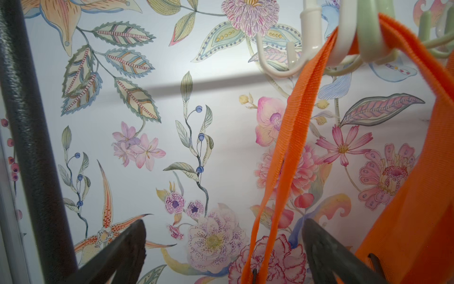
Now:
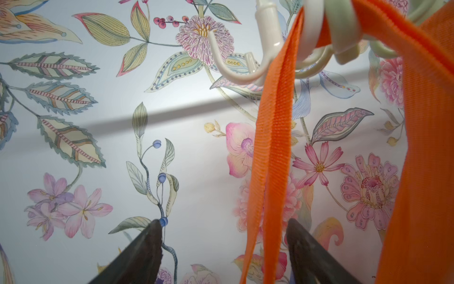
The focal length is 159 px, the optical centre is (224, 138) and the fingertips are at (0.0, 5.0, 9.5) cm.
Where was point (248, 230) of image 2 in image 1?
[265, 189]
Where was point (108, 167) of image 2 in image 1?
[163, 123]
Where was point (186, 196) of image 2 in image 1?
[218, 154]
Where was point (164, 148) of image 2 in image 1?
[204, 113]
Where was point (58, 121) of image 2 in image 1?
[128, 82]
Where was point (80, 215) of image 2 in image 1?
[145, 155]
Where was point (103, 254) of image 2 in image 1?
[159, 183]
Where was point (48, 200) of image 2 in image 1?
[125, 140]
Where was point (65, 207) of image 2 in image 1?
[135, 147]
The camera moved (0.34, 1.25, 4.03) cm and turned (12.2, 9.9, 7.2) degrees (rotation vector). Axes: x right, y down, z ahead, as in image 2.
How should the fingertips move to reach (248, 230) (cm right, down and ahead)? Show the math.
In image 1: (265, 189)
Lens distortion: small, but non-square pixels can throw off triangulation
Depth by eye ≈ 10.9 cm
Right of the camera ≈ 1.6 cm
Down from the camera ≈ 5.9 cm
From the fingertips = (right, down, depth) - fingertips = (1.6, 5.9, 10.9) - (0.0, 5.0, 9.5) = (1.6, 0.9, 1.4) cm
If I closed now, would that point be between the fingertips? maybe
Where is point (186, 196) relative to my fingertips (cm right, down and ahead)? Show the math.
In image 1: (218, 154)
Lens distortion: small
Corrected for the turn = (218, 154) rotated by (-12.2, -9.9, -7.2) degrees = (194, 193)
Parallax in x = 194 - 186 = 8 px, too small to triangulate
Depth by eye ≈ 23.1 cm
Right of the camera ≈ -5.6 cm
Down from the camera ≈ 7.9 cm
From the fingertips = (right, down, depth) - fingertips = (-5.6, 7.9, 23.1) - (0.0, 5.0, 9.5) = (-5.6, 2.9, 13.6) cm
If I closed now, would that point be between the fingertips? no
